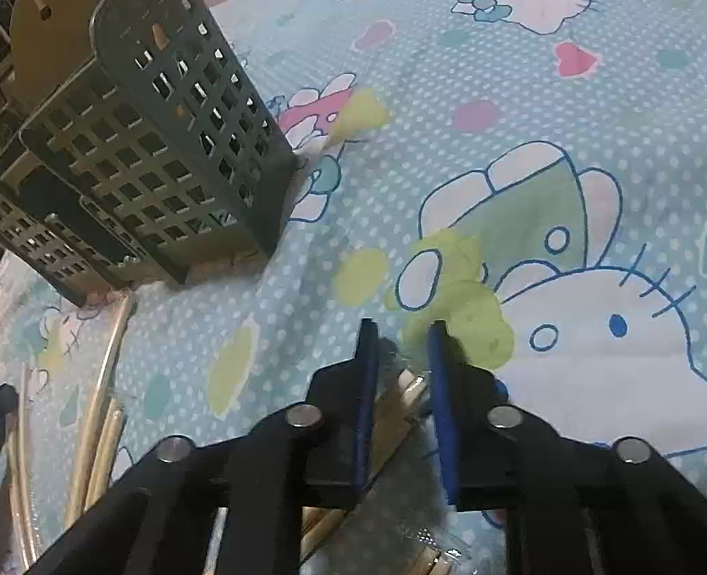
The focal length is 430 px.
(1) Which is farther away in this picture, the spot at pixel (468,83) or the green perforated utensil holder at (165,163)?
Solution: The spot at pixel (468,83)
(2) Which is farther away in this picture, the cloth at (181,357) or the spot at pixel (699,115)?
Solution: The cloth at (181,357)
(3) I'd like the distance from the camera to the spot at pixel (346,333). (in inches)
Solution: About 5.5 in
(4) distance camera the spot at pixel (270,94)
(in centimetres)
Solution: About 25.5 cm
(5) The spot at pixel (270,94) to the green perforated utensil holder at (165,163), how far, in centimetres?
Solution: About 14.3 cm
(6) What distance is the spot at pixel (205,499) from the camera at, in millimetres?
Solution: About 74 mm
